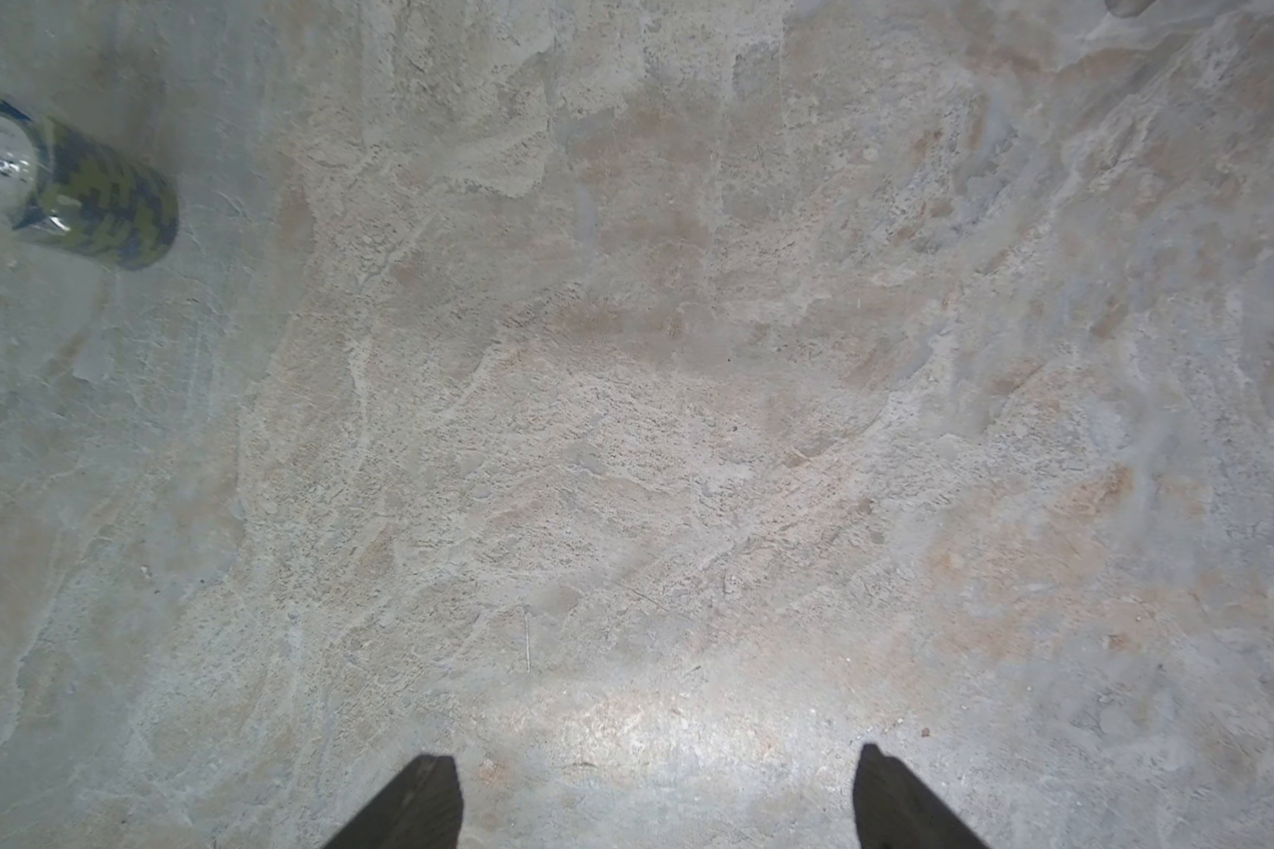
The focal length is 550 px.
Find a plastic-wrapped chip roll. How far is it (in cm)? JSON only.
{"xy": [35, 183], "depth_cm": 16.7}
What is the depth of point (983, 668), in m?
0.228
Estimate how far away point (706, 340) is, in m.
0.217
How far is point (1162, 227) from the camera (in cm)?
21.5
